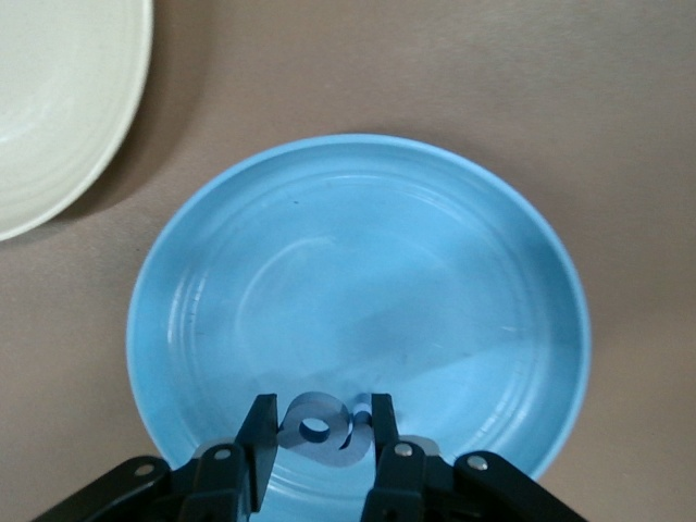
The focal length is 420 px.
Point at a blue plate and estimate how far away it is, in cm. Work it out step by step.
Location: (349, 265)
Opposite edges: (134, 296), (585, 309)
Span in pixels = √((585 − 134)² + (309 − 296)²) = 451 px
Physical span ≈ 18.8 cm
Distance from the camera = focal length × physical span ÷ span in pixels = 420 × 18.8 ÷ 451 = 17.5 cm
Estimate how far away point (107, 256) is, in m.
0.20
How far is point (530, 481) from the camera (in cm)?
10.0
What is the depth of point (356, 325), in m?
0.20
